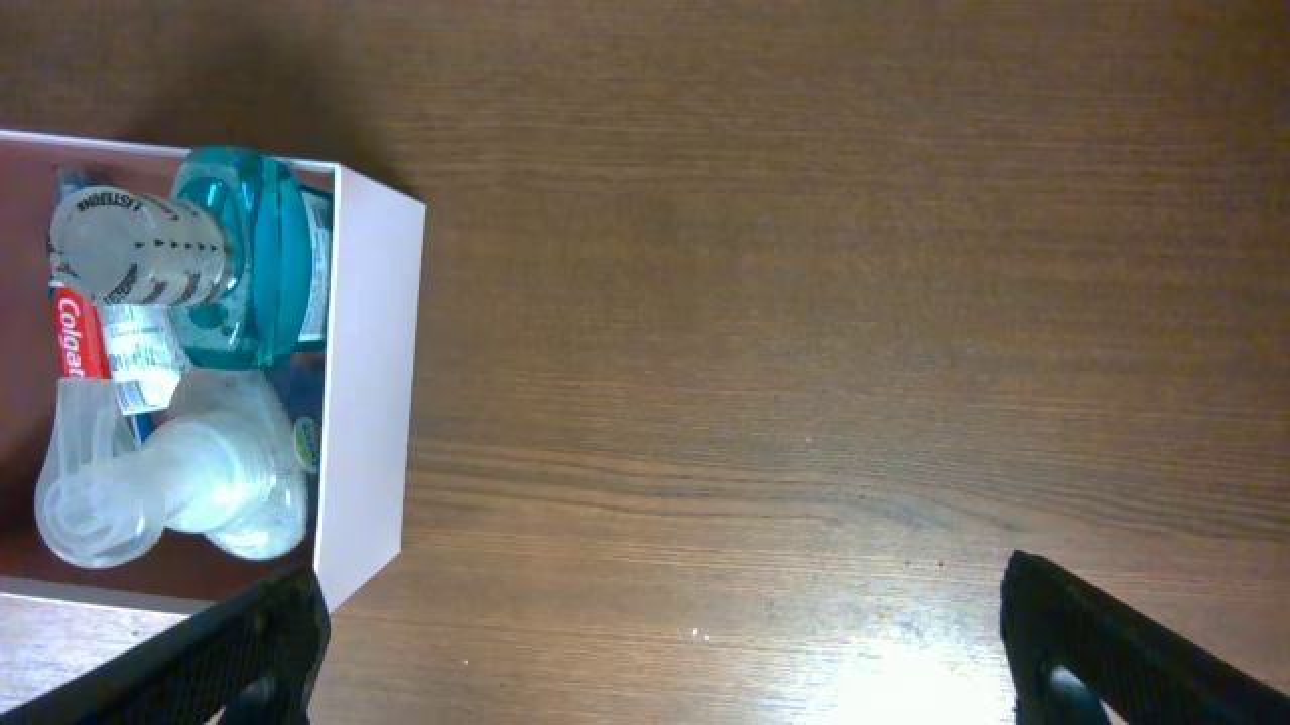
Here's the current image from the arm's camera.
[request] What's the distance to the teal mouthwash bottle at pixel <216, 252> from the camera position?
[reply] 20.6 centimeters.
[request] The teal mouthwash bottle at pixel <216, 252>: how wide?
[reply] 8.8 centimeters
